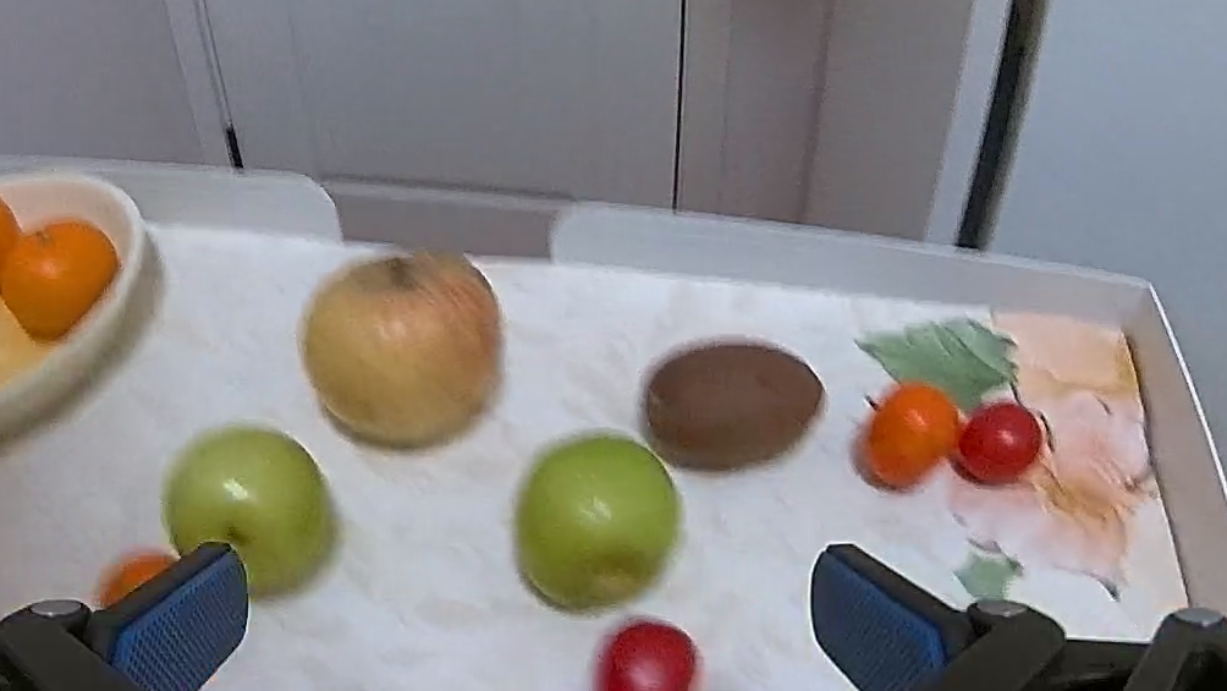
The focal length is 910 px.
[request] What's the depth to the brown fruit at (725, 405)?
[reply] The brown fruit at (725, 405) sits about 31.0 centimeters away.
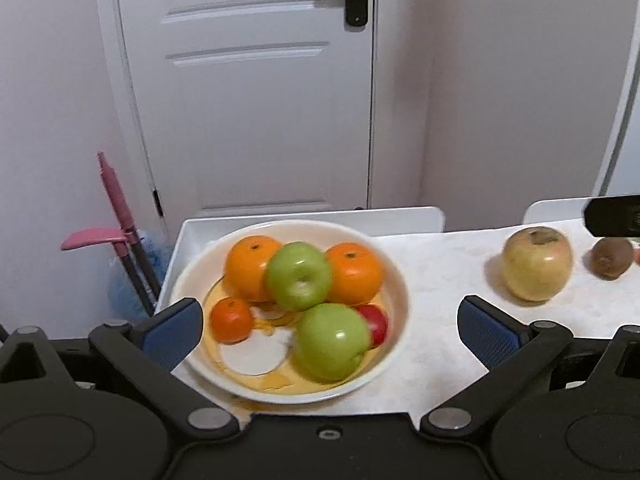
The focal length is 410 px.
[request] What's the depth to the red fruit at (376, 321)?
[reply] The red fruit at (376, 321) sits about 30.9 centimeters away.
